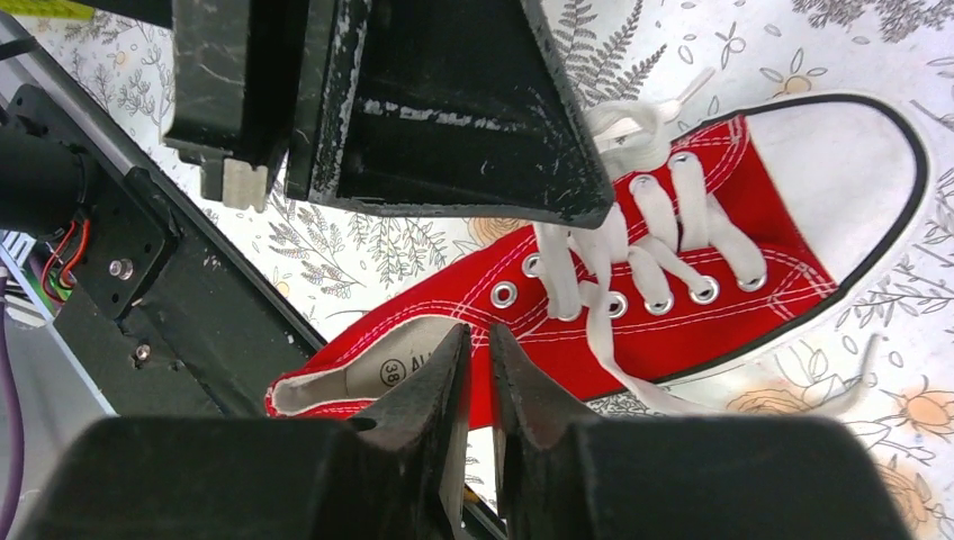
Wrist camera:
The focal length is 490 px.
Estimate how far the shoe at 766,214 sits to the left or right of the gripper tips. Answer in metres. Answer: right: 0.098 metres
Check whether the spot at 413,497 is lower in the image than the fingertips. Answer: yes
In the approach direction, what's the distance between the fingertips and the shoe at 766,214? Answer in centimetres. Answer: 4.0 centimetres
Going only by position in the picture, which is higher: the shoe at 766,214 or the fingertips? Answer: the shoe at 766,214
